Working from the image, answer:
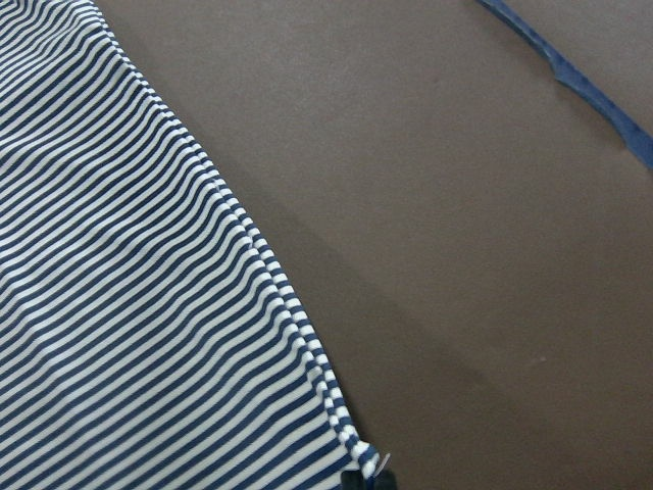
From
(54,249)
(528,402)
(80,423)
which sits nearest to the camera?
(528,402)

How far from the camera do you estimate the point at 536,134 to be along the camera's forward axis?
0.204 metres

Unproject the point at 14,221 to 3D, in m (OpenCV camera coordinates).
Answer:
(-0.160, -0.011, 0.241)

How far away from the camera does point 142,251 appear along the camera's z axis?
8.61 inches

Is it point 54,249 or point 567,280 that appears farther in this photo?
point 54,249

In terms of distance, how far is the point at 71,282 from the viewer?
0.226 metres

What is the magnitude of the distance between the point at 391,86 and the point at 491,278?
0.328 feet

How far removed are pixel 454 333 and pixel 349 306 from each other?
4.4cm

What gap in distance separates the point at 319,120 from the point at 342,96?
16 millimetres

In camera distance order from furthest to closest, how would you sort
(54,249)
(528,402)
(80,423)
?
(54,249) > (80,423) > (528,402)

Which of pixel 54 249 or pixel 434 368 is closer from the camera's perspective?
pixel 434 368

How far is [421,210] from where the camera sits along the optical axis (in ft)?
0.674

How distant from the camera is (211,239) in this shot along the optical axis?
20.9cm

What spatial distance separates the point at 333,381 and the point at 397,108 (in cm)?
12.5

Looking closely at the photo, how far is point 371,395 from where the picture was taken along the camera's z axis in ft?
0.626

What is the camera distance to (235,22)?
0.246 meters

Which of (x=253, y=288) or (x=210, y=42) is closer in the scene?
(x=253, y=288)

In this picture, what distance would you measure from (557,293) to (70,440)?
21.1cm

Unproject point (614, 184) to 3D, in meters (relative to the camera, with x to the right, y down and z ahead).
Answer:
(0.118, -0.024, 0.194)

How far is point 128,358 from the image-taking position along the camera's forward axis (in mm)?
208

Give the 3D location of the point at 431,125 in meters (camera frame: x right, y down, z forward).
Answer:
(0.047, -0.054, 0.214)

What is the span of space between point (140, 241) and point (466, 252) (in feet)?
0.483

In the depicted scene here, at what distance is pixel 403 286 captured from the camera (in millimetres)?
199
